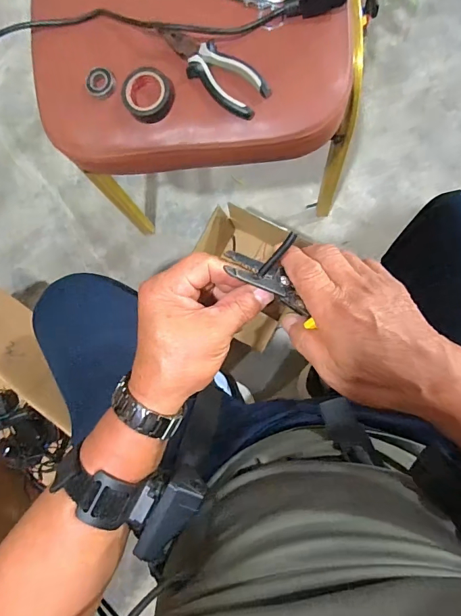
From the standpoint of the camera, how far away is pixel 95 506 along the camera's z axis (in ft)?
0.89

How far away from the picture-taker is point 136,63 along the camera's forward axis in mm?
445

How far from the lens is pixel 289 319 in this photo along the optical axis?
1.035ft

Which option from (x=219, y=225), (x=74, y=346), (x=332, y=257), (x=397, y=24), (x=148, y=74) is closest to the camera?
(x=332, y=257)

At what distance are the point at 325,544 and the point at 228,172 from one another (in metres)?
0.78

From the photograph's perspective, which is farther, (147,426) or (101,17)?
(101,17)

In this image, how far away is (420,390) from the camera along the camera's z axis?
0.25m

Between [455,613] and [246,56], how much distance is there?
1.664 feet

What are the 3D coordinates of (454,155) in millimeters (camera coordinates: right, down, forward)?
(466, -317, 811)

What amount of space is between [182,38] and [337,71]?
0.578 ft

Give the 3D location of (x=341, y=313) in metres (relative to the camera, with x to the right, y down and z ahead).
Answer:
(0.076, 0.003, 0.267)

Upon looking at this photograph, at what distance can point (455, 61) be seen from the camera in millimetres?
842

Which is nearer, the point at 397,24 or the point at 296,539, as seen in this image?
the point at 296,539

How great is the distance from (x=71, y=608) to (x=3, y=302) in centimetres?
55.7

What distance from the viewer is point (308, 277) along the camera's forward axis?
28.2 cm

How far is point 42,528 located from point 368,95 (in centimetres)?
96.7

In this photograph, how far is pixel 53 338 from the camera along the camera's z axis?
0.49 meters

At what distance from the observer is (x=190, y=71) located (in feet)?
1.41

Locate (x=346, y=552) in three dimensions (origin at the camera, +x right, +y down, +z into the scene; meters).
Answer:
(0.076, 0.161, 0.256)

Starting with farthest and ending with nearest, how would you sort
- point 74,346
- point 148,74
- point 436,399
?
point 74,346 > point 148,74 > point 436,399

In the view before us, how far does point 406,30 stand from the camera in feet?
2.74

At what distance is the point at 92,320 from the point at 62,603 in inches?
12.39

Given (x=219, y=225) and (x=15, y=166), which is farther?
(x=15, y=166)
